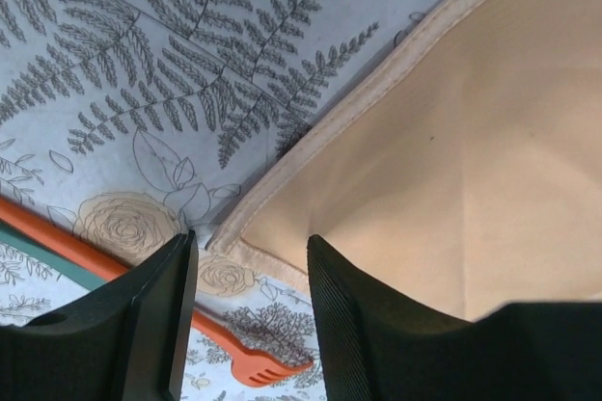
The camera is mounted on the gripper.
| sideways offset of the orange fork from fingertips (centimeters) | right 0.5 |
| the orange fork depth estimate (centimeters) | 19.4 |
